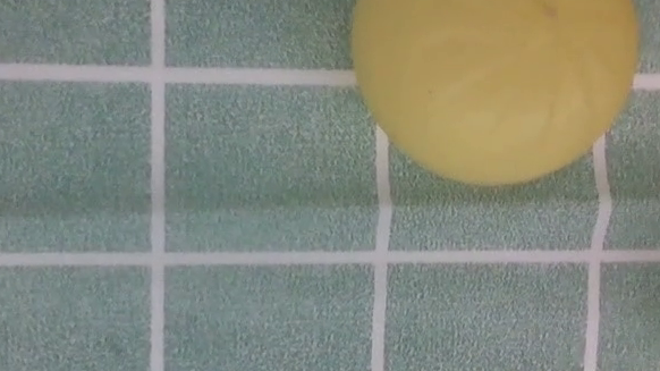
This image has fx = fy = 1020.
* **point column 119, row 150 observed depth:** 0.216 metres
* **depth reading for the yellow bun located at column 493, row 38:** 0.190 metres
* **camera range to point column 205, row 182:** 0.219 metres
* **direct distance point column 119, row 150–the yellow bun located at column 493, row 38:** 0.081 metres
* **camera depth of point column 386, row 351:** 0.228 metres
